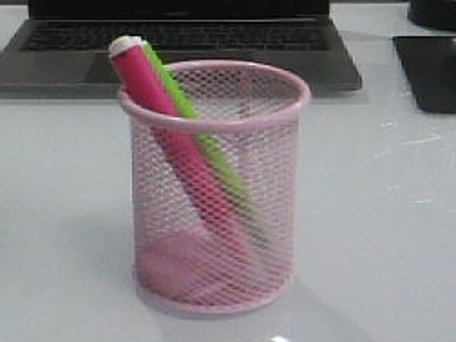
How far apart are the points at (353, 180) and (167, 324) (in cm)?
19.5
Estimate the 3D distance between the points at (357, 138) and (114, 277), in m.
0.25
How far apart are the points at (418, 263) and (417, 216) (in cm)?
5.3
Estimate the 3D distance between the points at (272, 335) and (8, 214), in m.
0.19
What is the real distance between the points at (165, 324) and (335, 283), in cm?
9.2
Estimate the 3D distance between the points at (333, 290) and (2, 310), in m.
0.16
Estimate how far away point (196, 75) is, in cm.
45.6
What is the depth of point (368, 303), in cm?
43.3
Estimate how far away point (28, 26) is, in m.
0.89
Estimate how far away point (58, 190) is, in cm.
55.3
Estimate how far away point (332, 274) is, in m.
0.46
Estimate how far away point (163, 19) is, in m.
0.88
